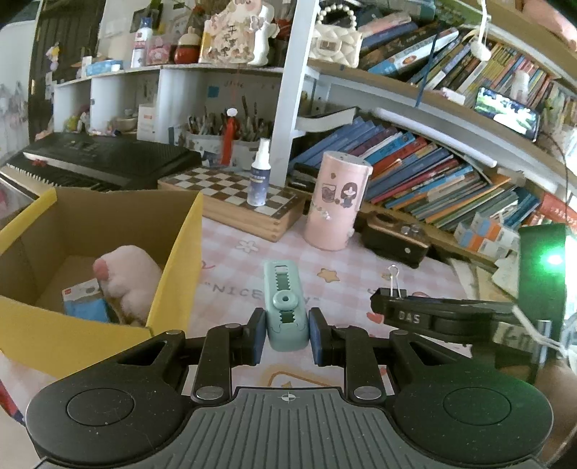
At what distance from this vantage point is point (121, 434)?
0.039m

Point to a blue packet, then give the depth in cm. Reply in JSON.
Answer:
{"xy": [86, 307], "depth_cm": 20.9}

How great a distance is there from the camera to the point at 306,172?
59.8cm

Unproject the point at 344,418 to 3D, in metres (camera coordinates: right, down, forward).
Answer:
(0.012, 0.038, 0.051)

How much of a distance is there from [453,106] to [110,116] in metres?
1.143

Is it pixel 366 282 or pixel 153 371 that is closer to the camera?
pixel 153 371

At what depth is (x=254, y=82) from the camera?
2.458ft

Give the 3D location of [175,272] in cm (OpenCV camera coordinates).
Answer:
(-9.5, 1.9, 20.7)

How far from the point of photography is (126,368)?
0.063 m

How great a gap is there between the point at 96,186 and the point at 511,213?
1006 millimetres

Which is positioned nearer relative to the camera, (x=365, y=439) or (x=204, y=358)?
(x=365, y=439)

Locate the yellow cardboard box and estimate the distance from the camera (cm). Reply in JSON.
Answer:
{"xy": [176, 267], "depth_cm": 21.4}

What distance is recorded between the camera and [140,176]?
51.2cm

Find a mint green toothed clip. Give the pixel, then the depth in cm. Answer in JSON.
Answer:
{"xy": [285, 307], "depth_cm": 13.2}

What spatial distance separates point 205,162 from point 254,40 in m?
0.370

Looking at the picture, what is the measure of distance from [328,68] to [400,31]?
192 mm

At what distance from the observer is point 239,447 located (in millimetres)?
42

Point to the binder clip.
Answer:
[395,285]

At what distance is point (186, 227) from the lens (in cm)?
24.3

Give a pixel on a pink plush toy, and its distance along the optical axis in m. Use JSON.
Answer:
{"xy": [126, 281], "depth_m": 0.234}

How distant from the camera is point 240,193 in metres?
0.505

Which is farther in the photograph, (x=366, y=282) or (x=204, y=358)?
(x=366, y=282)
